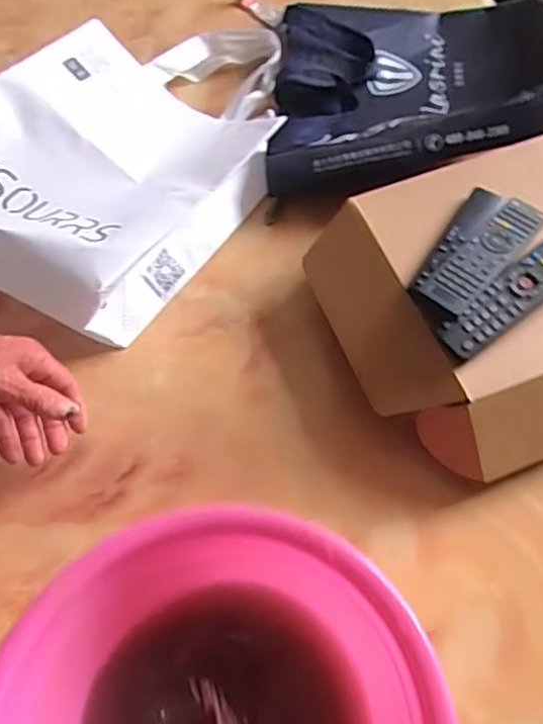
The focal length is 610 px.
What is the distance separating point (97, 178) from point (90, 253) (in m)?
0.17

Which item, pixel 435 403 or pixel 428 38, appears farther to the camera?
pixel 428 38

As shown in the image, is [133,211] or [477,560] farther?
[133,211]

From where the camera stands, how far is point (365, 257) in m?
0.60

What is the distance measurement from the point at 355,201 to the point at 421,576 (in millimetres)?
372

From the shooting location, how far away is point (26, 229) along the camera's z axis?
25.99 inches

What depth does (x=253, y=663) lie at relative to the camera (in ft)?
1.67

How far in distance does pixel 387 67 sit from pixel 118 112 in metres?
0.36

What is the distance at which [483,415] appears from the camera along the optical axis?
528 mm

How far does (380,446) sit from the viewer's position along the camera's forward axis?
23.70 inches

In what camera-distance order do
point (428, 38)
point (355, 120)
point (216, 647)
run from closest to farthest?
1. point (216, 647)
2. point (355, 120)
3. point (428, 38)

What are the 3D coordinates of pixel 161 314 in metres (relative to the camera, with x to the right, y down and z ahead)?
(-0.120, -0.051, 0.686)

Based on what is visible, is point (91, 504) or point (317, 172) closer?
point (91, 504)

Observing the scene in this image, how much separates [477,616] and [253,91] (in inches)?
26.93

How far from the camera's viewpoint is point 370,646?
48.4 cm

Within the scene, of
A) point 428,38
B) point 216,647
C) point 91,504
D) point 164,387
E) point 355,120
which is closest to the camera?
point 216,647

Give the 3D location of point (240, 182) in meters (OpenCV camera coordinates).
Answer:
(-0.035, -0.209, 0.725)

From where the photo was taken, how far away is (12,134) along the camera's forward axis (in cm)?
71.3

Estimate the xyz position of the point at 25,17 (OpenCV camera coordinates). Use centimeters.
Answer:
(-34.8, -48.9, 90.9)

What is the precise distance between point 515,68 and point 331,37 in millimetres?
245

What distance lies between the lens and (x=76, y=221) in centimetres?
66.8

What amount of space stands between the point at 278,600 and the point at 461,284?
12.46 inches

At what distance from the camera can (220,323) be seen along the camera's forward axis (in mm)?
682
